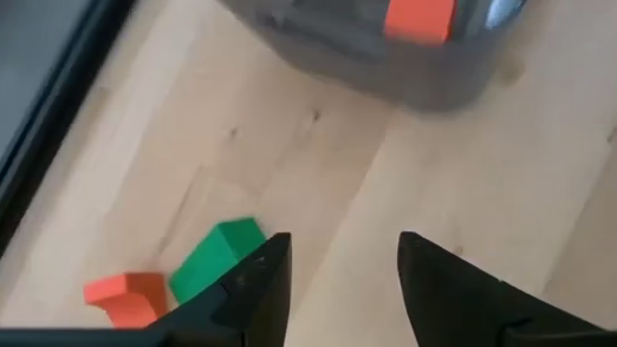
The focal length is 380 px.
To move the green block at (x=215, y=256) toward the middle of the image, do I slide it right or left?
right

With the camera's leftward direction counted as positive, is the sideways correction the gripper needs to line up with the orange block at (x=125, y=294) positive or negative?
positive

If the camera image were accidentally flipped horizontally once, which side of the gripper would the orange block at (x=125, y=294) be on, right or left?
right

